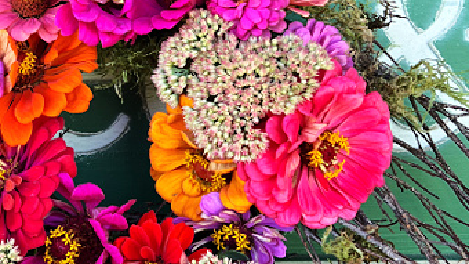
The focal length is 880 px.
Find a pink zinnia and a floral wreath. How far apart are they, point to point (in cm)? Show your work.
Pink zinnia: pixel (323, 155), depth: about 52.3 cm
Floral wreath: pixel (207, 138), depth: about 51.8 cm
Offset across the image: about 7.0 cm
Depth offset = 52.3 - 51.8 = 0.5 cm
Distance = sqrt(offset across the image^2 + depth offset^2) = sqrt(7.0^2 + 0.5^2) = 7.0 cm
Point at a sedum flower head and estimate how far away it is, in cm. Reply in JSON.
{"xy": [236, 83], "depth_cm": 51.8}
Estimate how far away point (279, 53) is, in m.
0.523
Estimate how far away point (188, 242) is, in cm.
57.7
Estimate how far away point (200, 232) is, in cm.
60.1
